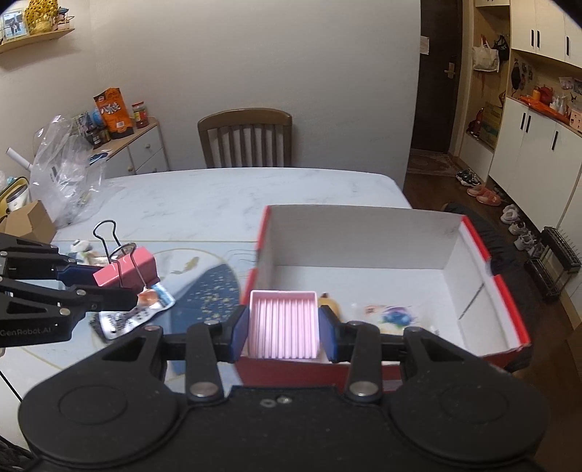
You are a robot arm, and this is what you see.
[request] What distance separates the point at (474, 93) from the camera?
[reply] ~76.5in
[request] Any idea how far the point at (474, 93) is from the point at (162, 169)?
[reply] ~115.2in
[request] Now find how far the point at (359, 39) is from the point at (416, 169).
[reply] ~67.3in
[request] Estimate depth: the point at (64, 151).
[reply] ~22.6in
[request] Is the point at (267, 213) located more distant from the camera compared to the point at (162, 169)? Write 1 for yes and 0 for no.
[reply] 0
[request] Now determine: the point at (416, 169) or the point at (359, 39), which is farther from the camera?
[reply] The point at (416, 169)
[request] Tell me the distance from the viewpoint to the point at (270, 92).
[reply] ~42.8in
